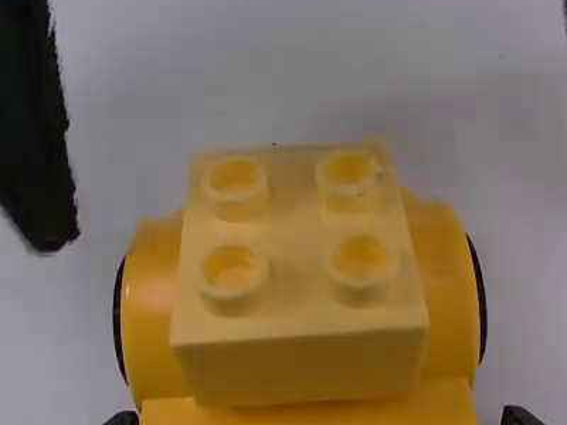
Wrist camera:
Prompt: Along the viewing direction, how far away is the four-studded pale block at 299,276?
Response: about 76mm

Prompt: Does the point at 104,182 or the point at 141,2 sit farther from the camera?
Response: the point at 141,2

Prompt: Is the point at 87,383 farther from the camera than the point at 414,285, or is it the other way around?
Response: the point at 87,383

Prompt: Which of the two, the point at 26,72 or the point at 175,206, is further from the camera?
Response: the point at 175,206

Prompt: Give me the range from the camera to the point at 516,95.
Response: about 150mm

